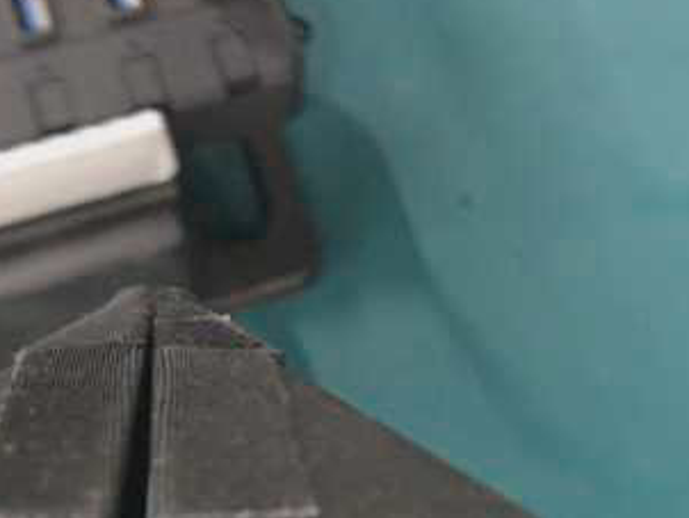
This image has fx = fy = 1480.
- Which is the more faraway one, the spot at (457,53) or the spot at (39,115)?
- The spot at (457,53).
- If you stretched a string from the spot at (379,247) straight to the spot at (669,254), how long would it be? Use centimeters.
- 7.0 cm.
- Depth of the spot at (532,366) from the viewer? Use centimeters.
- 35.6 cm.
- The spot at (379,247) — depth? Use centimeters.
- 36.8 cm.
- Which sits in front relative to the camera, the spot at (669,254) or the spot at (23,316)?
- The spot at (23,316).
- Guess how far the spot at (500,181) is from the lens. Use centimeters.
- 37.7 cm.
- How much is the distance from the spot at (500,181) to the spot at (23,316)? Use centimeters.
- 12.8 cm.
